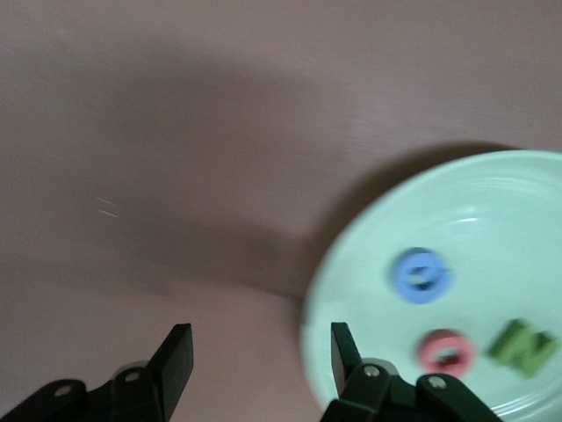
Lining the jaws up with the pale green plate at x=493, y=220 requires a translation of 126mm right and 53mm up.
The along-axis distance from the fingertips to the blue letter at x=421, y=276 works out to 29mm.
To grasp the pink-red letter at x=446, y=352, the jaws have to slide right.
